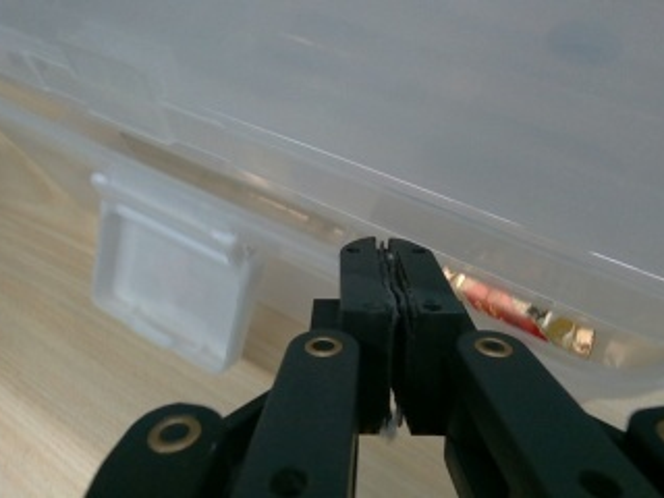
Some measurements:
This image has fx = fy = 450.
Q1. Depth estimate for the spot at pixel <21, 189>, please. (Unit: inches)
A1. I'd estimate 11.6 in.

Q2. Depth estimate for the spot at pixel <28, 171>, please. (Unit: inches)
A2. I'd estimate 11.9 in.

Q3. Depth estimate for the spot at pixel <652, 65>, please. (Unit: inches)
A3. I'd estimate 8.4 in.

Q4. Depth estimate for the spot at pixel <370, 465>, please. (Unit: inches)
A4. I'd estimate 7.6 in.

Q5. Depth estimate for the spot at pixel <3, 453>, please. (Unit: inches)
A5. I'd estimate 8.3 in.

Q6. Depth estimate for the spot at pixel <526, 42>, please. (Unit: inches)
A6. I'd estimate 8.7 in.

